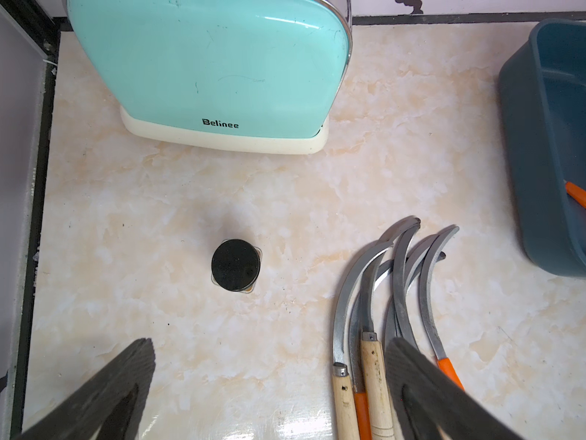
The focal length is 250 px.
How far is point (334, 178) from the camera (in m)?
0.353
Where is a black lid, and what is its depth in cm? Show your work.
Location: (235, 258)
Edge pixels: (213, 255), (257, 275)
Span in pixels = √((257 − 213)² + (275 − 255)²) = 48 px
Real span ≈ 4.1 cm
Distance = focal length × real span ÷ span in pixels = 250 × 4.1 ÷ 48 = 21.4 cm
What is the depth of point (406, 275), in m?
0.324
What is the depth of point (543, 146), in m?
0.315
